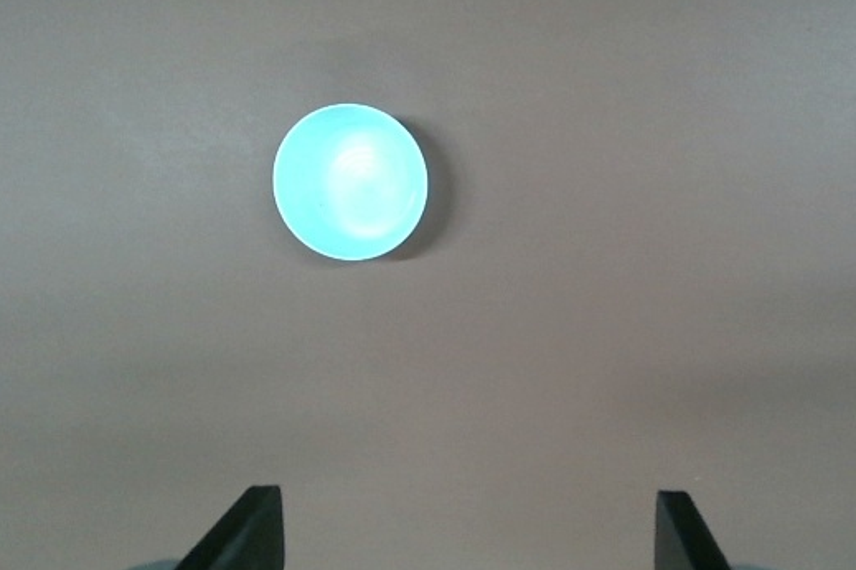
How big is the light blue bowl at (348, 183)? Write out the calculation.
Actual span ≈ 12.2 cm
Opposite edges: (350, 104), (350, 261)
Span in pixels = 261 - 104 = 157 px
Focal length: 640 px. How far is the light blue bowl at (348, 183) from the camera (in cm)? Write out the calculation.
Distance from the camera = focal length · actual span / span in pixels = 640 · 12.2 / 157 = 49.7 cm
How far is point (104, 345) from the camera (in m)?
0.56
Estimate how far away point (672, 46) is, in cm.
50.9
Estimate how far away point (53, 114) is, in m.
0.53
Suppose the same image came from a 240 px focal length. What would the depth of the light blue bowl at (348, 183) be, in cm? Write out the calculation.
Distance from the camera = focal length · actual span / span in pixels = 240 · 12.2 / 157 = 18.6 cm
